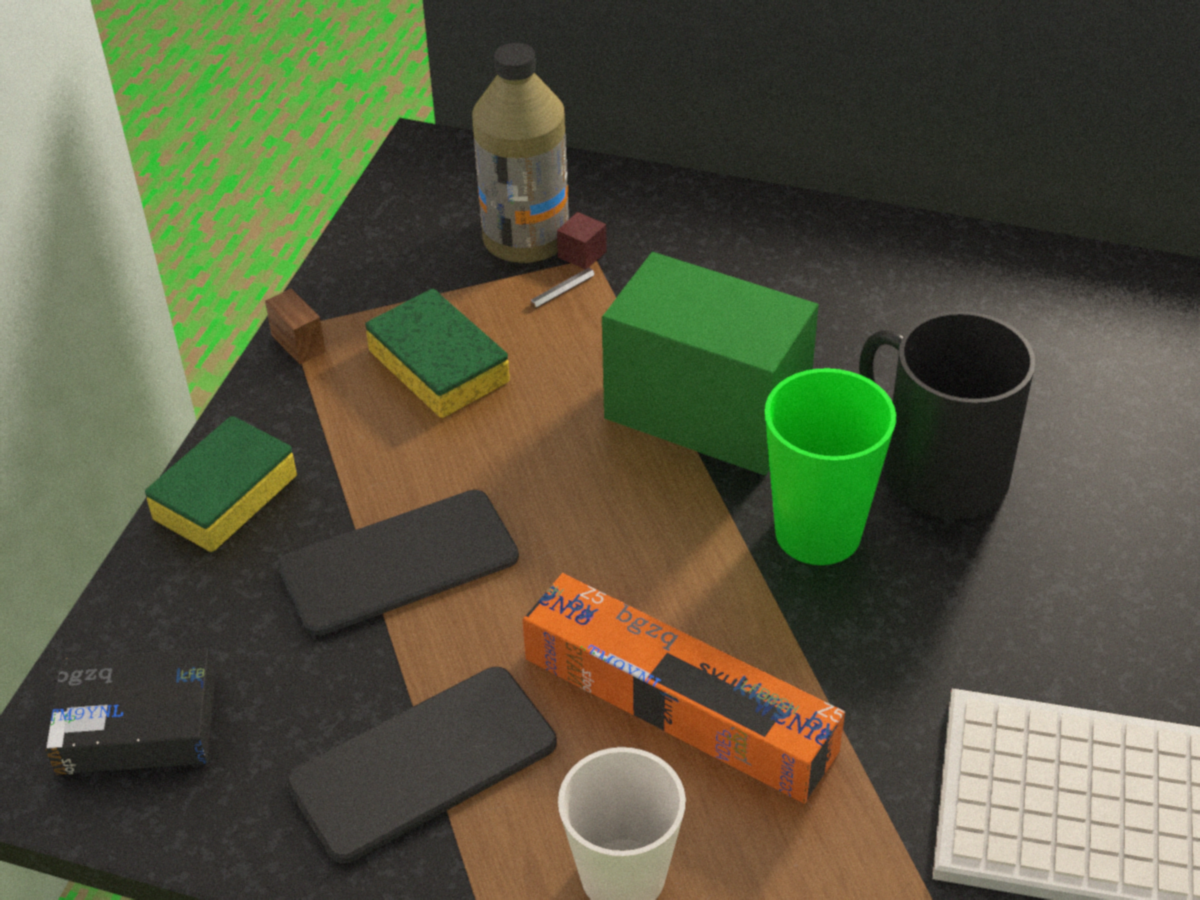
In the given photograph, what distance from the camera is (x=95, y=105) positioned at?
1.64 m

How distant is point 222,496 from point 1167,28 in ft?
2.63

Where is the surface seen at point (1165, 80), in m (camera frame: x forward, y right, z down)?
(1.426, 0.448, -0.293)

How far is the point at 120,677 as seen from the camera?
1.11 meters

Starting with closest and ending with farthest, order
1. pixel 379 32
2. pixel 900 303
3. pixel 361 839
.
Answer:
1. pixel 361 839
2. pixel 900 303
3. pixel 379 32

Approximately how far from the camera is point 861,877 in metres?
1.03

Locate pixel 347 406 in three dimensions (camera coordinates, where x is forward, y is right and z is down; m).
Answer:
(1.315, -0.184, -0.032)

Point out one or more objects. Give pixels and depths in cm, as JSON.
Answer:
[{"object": "mug", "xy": [950, 433], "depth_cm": 117.2}, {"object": "phone", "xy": [397, 561], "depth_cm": 119.9}]

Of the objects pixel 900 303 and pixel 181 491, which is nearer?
pixel 181 491

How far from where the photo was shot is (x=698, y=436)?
4.146 ft

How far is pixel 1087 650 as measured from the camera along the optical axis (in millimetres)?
1147

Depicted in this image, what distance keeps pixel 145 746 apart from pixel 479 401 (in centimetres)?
36.7

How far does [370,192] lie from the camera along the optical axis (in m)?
1.49

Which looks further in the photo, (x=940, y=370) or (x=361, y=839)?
(x=940, y=370)

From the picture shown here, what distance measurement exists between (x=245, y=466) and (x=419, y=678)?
20.8 cm

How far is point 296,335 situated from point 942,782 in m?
0.57

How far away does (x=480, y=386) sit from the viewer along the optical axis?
4.295ft

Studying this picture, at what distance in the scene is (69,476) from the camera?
1.74 metres
